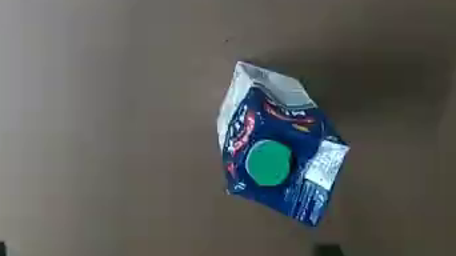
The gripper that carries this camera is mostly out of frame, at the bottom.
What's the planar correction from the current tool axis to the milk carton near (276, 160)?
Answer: It's 7.0 cm to the right and 3.9 cm down in the gripper's frame.
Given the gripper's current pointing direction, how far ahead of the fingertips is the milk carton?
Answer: Around 22.4 cm forward.
